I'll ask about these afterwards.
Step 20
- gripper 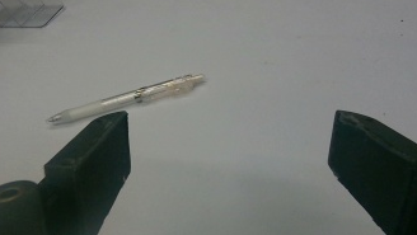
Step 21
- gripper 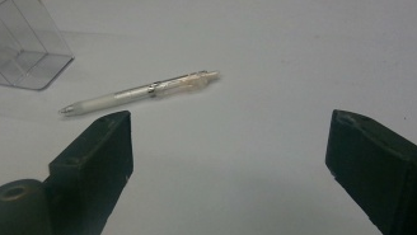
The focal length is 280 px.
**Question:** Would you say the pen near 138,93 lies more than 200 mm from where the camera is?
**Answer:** Yes

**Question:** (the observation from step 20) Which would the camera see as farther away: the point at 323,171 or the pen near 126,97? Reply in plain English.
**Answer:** Of the point at 323,171 and the pen near 126,97, the more remote from the camera is the pen near 126,97.

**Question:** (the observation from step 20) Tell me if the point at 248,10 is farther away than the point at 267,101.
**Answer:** Yes

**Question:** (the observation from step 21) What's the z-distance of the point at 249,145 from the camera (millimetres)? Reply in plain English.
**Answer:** The depth of the point at 249,145 is 207 mm.

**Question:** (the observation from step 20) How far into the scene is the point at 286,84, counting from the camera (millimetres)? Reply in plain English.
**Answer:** The depth of the point at 286,84 is 243 mm.

